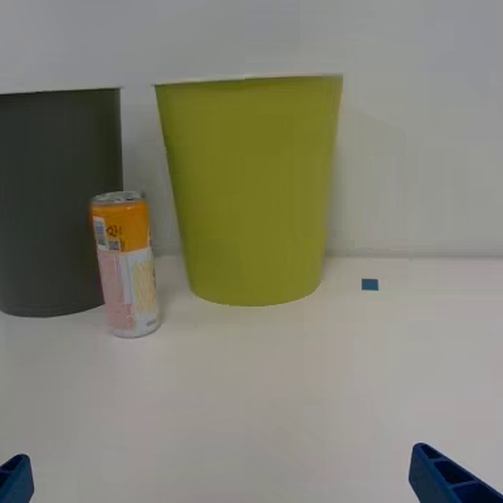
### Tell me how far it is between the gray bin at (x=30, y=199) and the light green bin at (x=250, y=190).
They're about 216 mm apart.

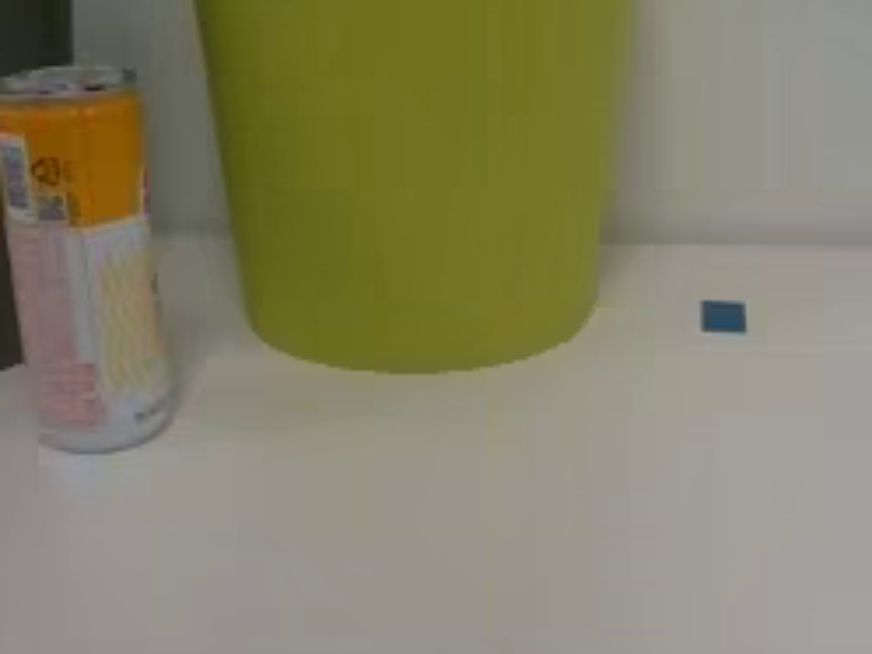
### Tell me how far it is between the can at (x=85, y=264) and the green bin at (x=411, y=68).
They're about 141 mm apart.

